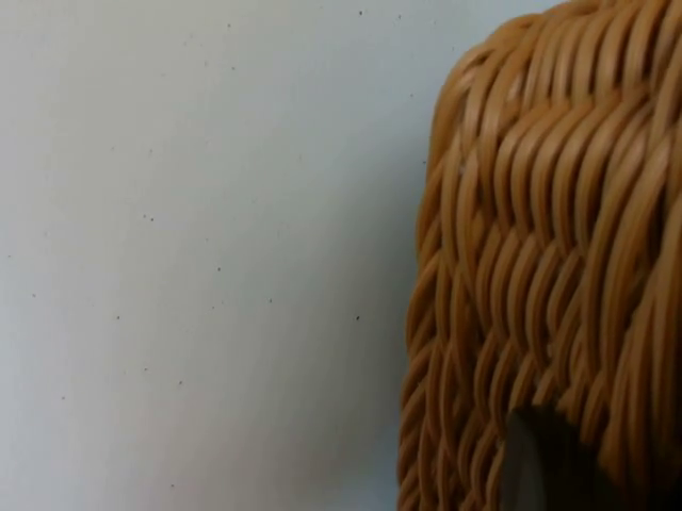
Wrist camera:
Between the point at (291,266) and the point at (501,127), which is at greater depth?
the point at (291,266)
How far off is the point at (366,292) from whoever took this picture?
I'd say 277mm.
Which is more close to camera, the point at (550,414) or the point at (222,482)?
The point at (550,414) is nearer the lens.
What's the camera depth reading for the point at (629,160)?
104mm from the camera.
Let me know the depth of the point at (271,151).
227mm, roughly.
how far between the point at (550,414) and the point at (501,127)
Roughly 54mm in a straight line.
